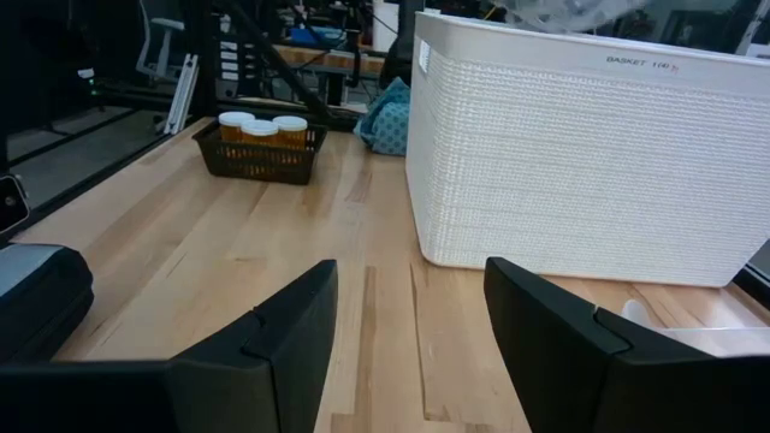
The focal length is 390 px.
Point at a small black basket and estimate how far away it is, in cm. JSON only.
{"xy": [236, 160], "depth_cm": 48.5}
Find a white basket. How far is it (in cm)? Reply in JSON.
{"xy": [590, 150], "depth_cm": 32.0}
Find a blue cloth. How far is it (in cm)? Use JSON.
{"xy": [380, 130], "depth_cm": 63.1}
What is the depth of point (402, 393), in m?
0.26
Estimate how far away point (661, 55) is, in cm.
28.0
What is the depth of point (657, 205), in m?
0.35
